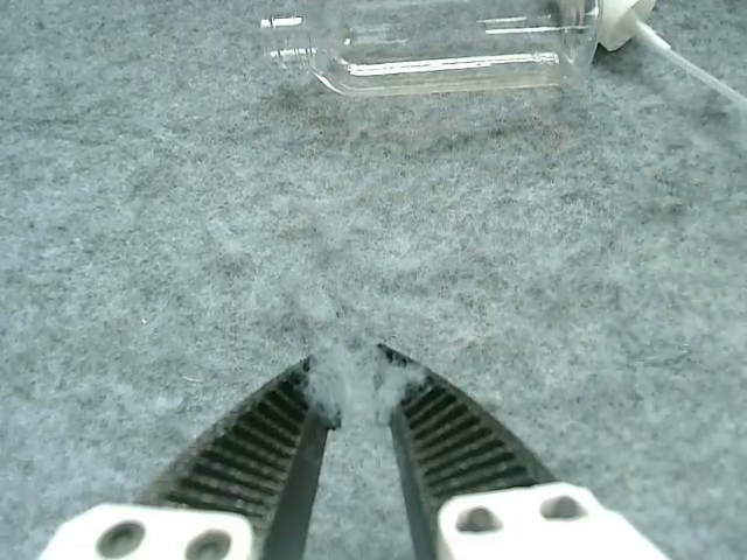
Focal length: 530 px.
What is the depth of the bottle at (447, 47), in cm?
20.9
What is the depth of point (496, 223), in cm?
18.1
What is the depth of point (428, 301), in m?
0.17
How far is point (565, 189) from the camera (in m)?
0.18
